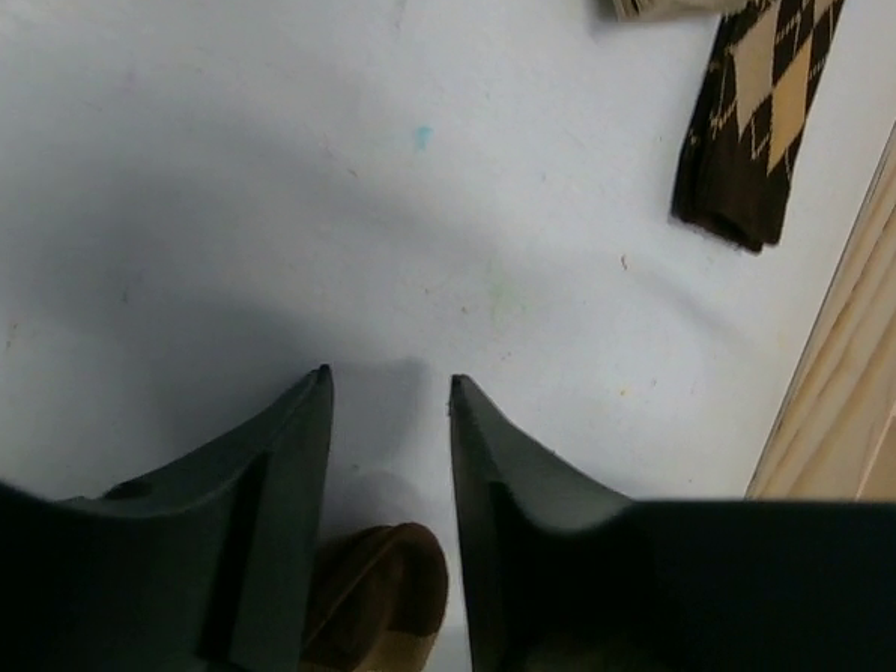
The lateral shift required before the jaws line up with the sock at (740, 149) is thirteen centimetres right.
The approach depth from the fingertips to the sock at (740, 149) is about eleven centimetres.
